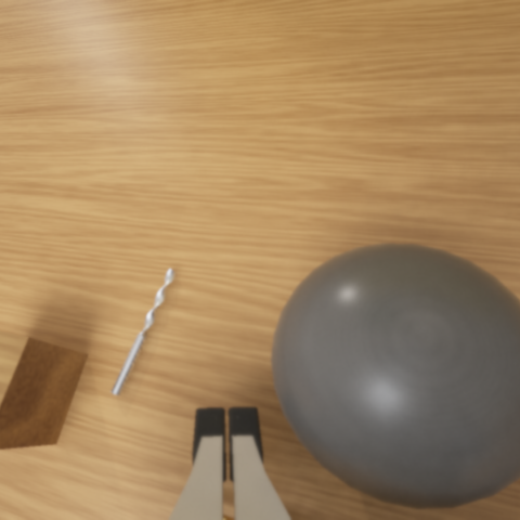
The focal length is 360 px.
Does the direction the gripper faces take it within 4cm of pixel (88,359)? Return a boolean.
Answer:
False
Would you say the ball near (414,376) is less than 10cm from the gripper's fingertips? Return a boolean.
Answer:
True
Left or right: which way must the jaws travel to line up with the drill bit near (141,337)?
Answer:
Hmm, left.
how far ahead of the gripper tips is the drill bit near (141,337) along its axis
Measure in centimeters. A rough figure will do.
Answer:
The drill bit near (141,337) is 5cm ahead.
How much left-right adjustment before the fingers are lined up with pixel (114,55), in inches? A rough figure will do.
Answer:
Best guess: 3in to the left.
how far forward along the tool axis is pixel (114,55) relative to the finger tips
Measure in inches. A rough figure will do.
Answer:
8in ahead.
